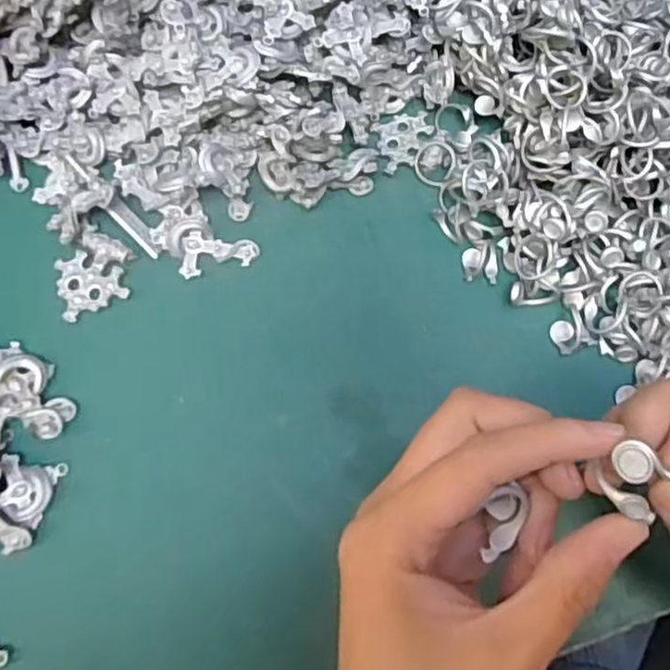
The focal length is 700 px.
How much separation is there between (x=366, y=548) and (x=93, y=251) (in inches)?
9.34

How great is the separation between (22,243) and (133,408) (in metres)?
0.11

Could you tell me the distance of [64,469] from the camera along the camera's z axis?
0.37 m

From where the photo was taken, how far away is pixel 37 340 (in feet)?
1.25

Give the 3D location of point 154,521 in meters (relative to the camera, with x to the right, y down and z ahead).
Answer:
(-0.079, 0.078, 0.365)

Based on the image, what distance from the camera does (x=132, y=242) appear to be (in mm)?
382

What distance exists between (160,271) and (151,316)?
0.02 meters

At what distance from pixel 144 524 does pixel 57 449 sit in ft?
0.18

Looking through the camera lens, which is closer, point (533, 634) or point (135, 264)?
point (533, 634)

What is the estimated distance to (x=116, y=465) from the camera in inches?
14.58

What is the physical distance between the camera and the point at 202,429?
0.37 meters

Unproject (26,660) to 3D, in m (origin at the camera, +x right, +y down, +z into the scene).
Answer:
(-0.127, 0.129, 0.361)

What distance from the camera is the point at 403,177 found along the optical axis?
1.224 feet

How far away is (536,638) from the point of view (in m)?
0.20

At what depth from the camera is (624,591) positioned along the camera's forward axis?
1.105 ft

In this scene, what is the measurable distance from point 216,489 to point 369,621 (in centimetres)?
16.8

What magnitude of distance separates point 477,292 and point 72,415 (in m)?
0.20

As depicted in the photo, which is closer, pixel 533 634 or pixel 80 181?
pixel 533 634

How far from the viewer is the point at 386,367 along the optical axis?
0.36 metres

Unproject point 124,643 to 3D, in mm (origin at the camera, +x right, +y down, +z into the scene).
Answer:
(-86, 124, 357)
